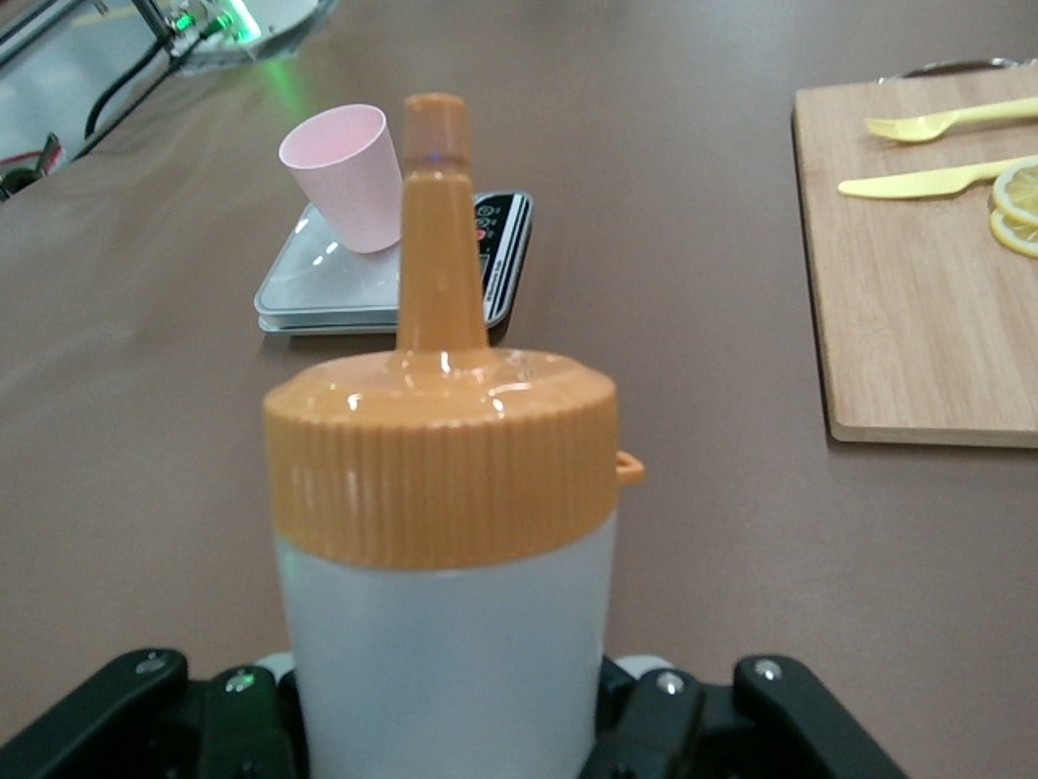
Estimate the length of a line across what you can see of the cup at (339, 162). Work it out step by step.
Real size ≈ 10.1 cm
Edge pixels: (325, 112), (364, 253)
Apparent size = √((364 − 325)² + (253 − 112)²) = 146 px
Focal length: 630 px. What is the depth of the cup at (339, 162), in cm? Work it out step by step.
Depth = focal length × real size ÷ apparent size = 630 × 10.1 ÷ 146 = 43.6 cm
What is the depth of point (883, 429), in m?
0.325
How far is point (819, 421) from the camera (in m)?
0.352
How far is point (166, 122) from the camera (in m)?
0.798
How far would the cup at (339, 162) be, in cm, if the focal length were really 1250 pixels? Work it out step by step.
Depth = focal length × real size ÷ apparent size = 1250 × 10.1 ÷ 146 = 86.5 cm
